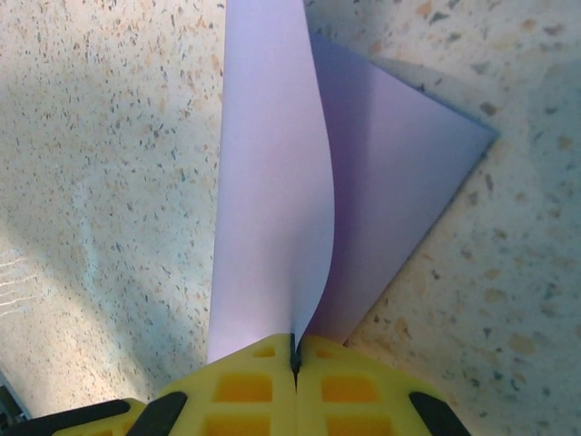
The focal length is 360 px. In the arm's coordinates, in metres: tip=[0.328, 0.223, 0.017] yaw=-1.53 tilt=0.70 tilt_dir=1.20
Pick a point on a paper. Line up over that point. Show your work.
Paper: at (358, 176)
Spot straight below the gripper: (319, 337)
Offset right in the image ≈ 0.014 m
Offset up in the image ≈ 0.046 m
Image right, in the arm's axes = (cos(yaw), sin(yaw)) = (cos(-1.53), sin(-1.53)) = (0.041, -0.999)
Image up, in the arm's axes = (-sin(yaw), cos(yaw)) = (0.999, 0.041)
Move = offset right × image right + offset up × image up = 0.014 × (0.041, -0.999) + 0.046 × (0.999, 0.041) = (0.047, -0.012) m
New position = tip + move = (0.328, 0.223) + (0.047, -0.012) = (0.375, 0.211) m
Distance to move = √(0.047² + (-0.012)²) = 0.049 m
Already lined up (within 0.02 m)? 0.049 ≥ 0.02, so no
